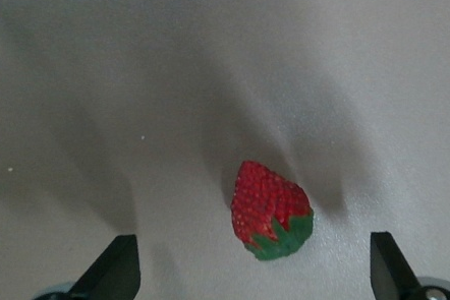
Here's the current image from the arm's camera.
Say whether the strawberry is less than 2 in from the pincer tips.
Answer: yes
